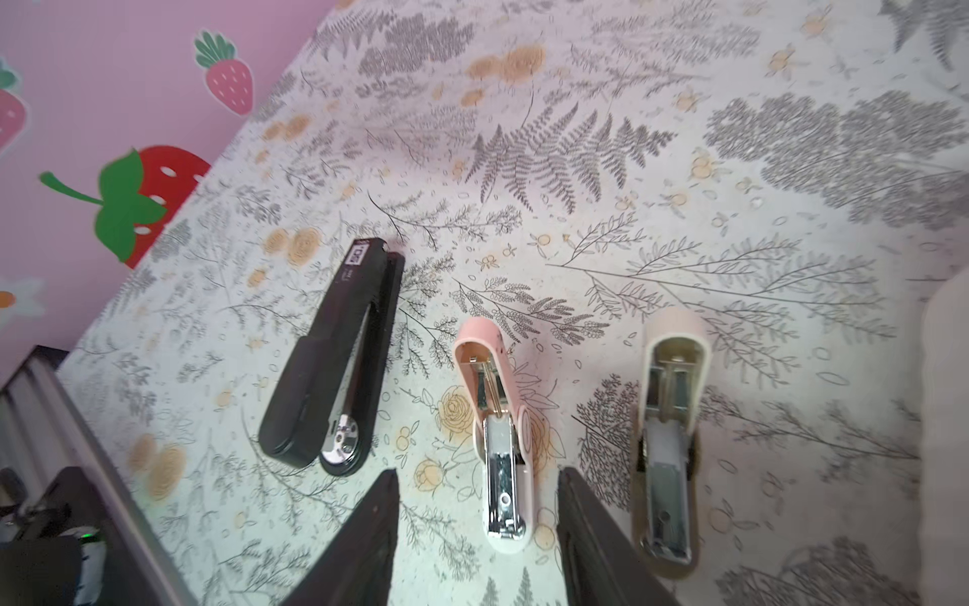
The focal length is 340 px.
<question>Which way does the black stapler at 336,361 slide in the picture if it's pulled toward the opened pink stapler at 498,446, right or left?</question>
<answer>right</answer>
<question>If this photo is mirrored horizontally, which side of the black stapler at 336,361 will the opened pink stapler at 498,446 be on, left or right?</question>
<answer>left</answer>
